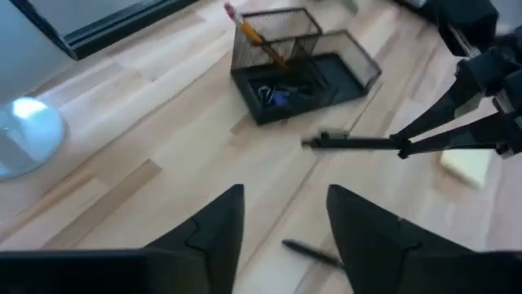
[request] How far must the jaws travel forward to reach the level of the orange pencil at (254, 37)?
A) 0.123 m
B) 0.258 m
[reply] B) 0.258 m
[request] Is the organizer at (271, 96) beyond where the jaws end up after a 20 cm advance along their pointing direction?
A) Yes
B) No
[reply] A) Yes
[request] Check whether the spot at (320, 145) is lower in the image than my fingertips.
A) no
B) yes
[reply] A) no
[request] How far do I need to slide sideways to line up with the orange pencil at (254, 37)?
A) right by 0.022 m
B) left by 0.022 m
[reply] B) left by 0.022 m
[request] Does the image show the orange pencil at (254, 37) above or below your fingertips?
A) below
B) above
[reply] B) above
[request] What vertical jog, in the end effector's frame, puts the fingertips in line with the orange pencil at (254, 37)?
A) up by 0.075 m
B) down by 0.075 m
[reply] A) up by 0.075 m
